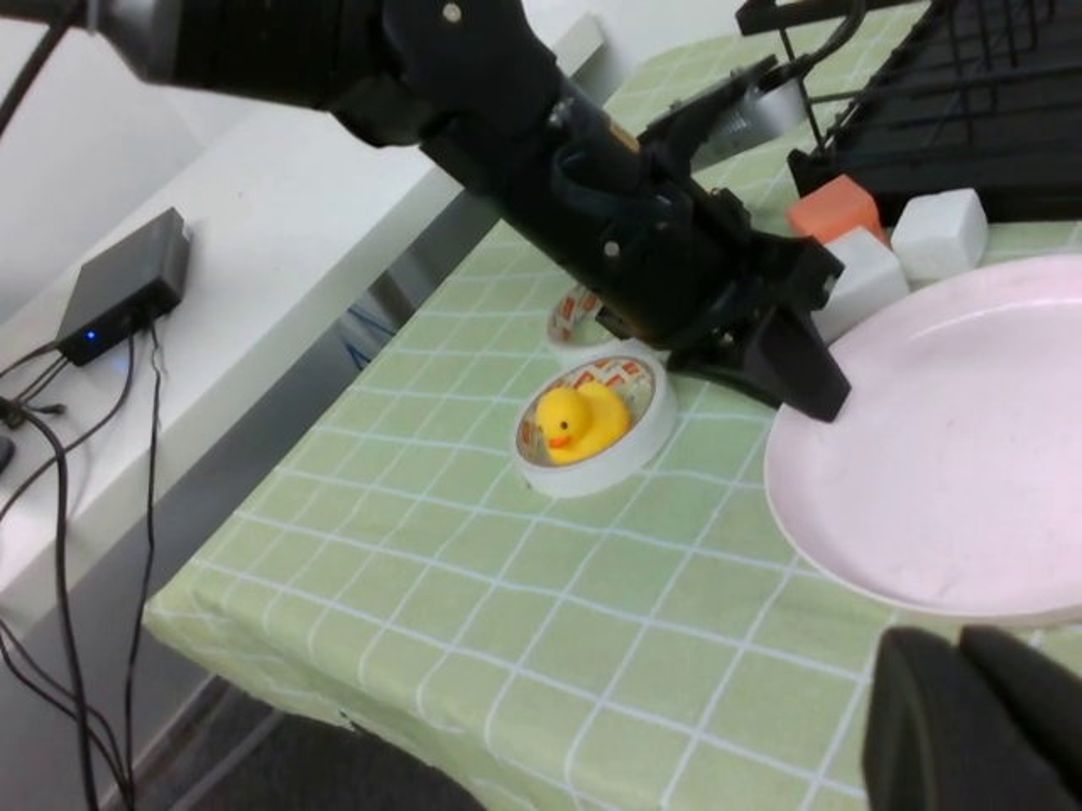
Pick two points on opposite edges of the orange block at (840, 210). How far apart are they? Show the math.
Physical size ~ 4.3 cm
Edge pixels: (788, 210), (878, 210)
Apparent size = 878 - 788 = 90 px
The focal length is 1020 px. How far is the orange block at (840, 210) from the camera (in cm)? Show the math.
Distance = focal length * physical size / apparent size = 1020 * 4.3 / 90 = 48.7 cm
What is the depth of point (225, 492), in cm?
164.6
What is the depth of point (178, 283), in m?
0.946
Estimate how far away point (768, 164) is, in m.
0.626
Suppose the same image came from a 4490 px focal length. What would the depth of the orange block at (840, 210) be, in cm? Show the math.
Distance = focal length * physical size / apparent size = 4490 * 4.3 / 90 = 214.5 cm
